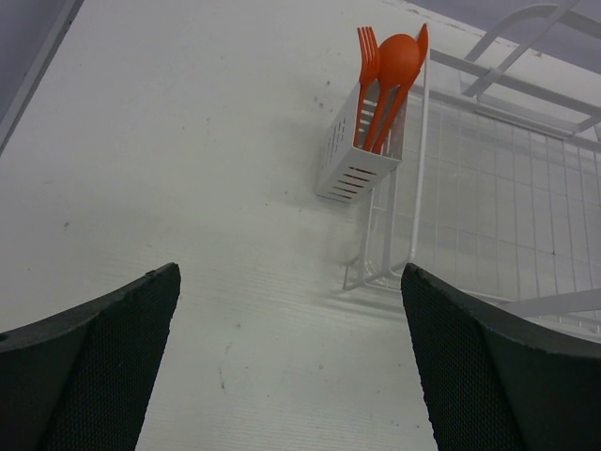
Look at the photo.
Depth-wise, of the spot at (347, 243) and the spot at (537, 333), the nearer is the spot at (537, 333).
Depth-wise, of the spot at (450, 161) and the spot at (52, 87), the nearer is the spot at (52, 87).
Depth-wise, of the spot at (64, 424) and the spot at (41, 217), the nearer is the spot at (64, 424).
